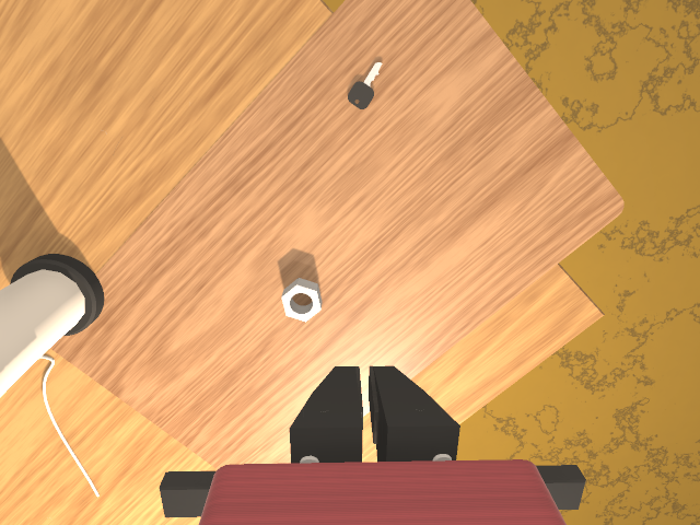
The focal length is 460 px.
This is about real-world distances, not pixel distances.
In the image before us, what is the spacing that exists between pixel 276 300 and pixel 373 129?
210 millimetres

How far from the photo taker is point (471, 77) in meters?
0.429

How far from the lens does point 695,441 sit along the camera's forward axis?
1724 mm

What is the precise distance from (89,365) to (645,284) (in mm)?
1597

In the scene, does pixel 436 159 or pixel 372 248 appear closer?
pixel 436 159

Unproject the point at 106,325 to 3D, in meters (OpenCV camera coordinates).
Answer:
(-0.275, 0.071, 0.518)

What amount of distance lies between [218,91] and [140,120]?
8.2 cm

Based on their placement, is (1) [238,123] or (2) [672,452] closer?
(1) [238,123]

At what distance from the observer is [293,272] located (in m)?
0.497

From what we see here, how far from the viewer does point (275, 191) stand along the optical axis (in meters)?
0.466

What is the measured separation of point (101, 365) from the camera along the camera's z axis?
1.759 ft

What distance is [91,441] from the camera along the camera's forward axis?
0.575 meters

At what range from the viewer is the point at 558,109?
1.307 metres

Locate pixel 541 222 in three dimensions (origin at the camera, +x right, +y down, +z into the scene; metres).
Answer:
(0.201, -0.042, 0.478)

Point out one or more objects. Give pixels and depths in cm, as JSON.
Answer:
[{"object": "nut", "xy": [300, 310], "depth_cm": 50.0}, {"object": "key", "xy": [363, 89], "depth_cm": 42.9}]

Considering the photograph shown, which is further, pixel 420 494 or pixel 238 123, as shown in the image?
pixel 238 123

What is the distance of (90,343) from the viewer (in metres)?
0.526

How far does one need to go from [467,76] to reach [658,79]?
1.186m
